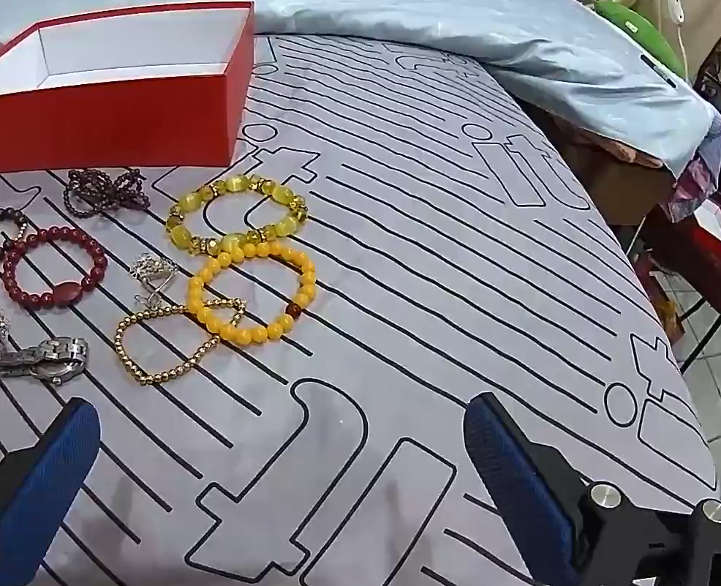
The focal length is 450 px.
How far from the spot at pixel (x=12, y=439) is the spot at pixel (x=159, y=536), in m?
0.081m
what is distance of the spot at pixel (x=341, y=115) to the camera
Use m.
0.338m
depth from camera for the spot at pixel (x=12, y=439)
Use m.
0.148m
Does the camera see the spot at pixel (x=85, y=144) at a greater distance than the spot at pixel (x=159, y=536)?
yep
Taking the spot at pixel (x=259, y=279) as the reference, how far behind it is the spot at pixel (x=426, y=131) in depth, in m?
0.112m
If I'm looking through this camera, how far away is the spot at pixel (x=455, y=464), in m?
0.182m
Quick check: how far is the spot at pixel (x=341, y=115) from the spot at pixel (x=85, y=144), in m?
0.194m
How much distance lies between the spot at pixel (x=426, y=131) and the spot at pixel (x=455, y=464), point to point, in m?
0.254m
